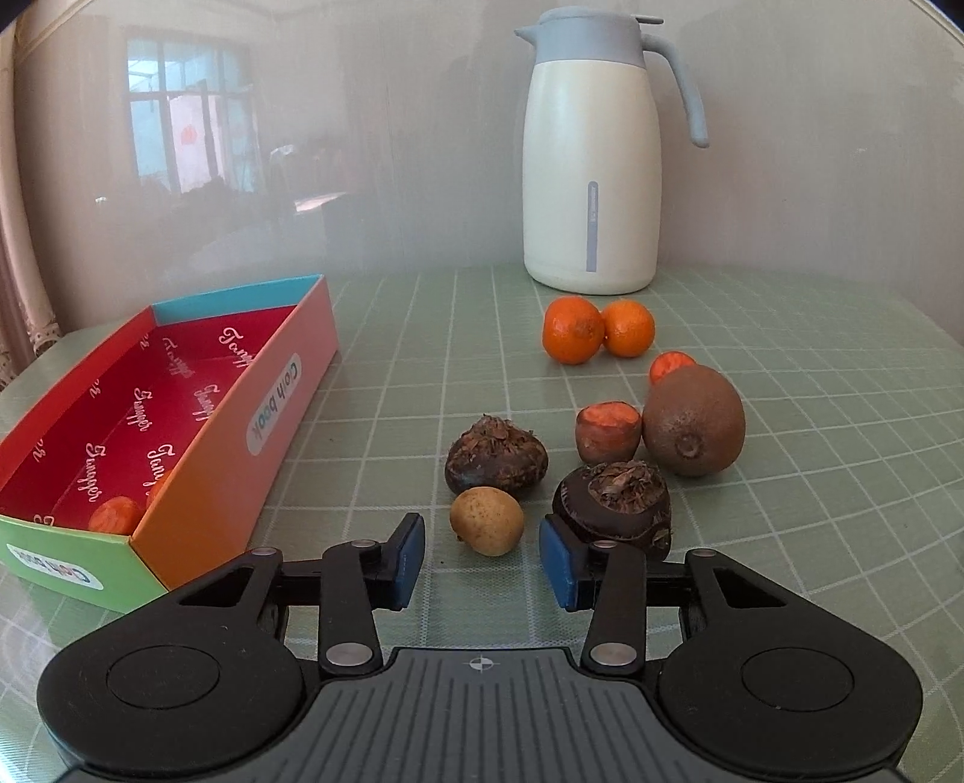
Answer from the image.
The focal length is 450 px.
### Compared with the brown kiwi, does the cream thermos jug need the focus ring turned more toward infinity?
yes

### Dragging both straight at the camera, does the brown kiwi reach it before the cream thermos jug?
yes

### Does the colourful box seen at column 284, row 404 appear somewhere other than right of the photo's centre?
yes

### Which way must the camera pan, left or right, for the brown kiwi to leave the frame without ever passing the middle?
left

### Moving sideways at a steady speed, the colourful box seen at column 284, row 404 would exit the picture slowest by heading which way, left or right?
right

